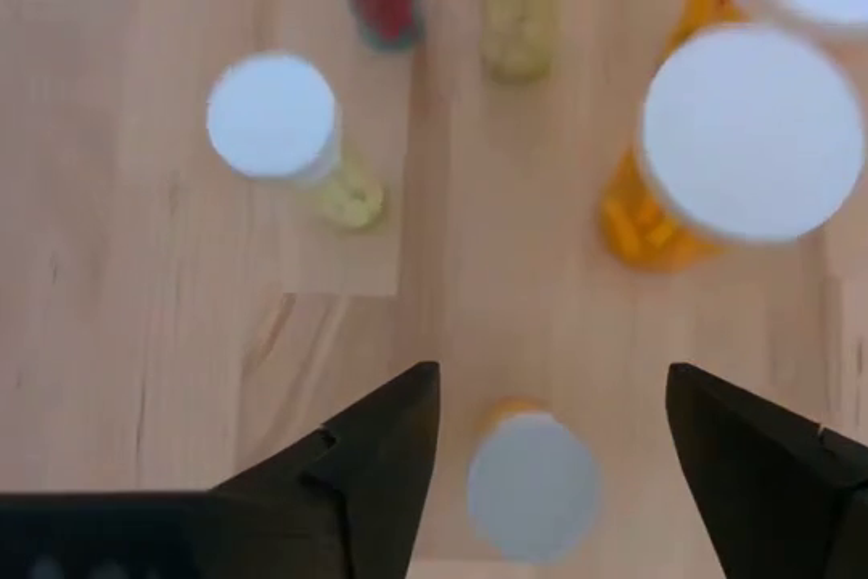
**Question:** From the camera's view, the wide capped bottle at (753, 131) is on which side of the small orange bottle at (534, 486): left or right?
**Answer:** Right.

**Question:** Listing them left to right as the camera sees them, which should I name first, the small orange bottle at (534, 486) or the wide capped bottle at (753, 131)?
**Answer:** The small orange bottle.

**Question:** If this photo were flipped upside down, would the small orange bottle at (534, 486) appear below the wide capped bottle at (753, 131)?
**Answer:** No.

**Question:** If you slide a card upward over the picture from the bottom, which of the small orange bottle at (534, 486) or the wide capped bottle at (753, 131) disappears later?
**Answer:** The wide capped bottle.

